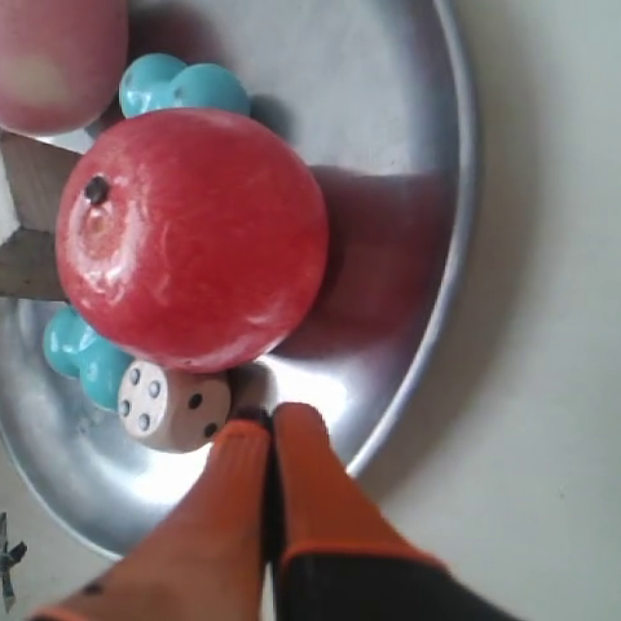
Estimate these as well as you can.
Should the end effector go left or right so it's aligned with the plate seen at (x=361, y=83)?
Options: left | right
right
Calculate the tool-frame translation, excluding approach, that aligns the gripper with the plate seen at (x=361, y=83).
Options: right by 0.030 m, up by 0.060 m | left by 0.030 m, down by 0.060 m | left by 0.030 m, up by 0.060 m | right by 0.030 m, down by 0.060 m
right by 0.030 m, up by 0.060 m
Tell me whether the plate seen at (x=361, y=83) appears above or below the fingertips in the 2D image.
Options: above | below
above
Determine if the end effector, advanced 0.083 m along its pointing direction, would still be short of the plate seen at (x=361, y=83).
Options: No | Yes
Yes
